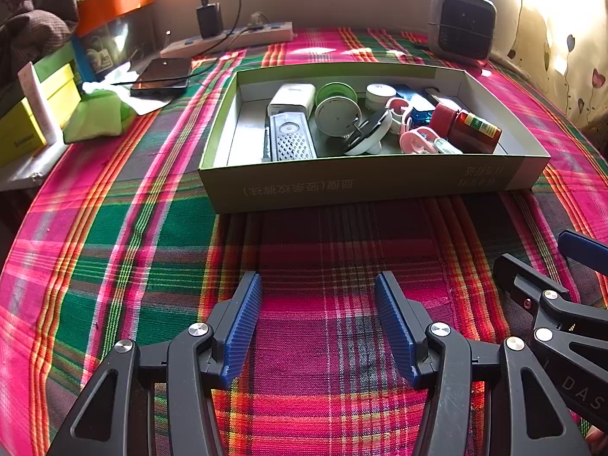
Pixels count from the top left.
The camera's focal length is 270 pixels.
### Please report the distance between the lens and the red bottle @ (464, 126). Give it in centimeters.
17.2 centimeters

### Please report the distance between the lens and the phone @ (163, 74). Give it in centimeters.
28.5 centimeters

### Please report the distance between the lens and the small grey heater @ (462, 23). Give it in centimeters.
30.5 centimeters

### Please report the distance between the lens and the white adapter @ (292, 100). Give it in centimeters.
20.0 centimeters

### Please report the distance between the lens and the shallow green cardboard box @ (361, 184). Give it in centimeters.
14.5 centimeters

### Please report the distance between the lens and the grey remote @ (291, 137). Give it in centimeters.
16.2 centimeters

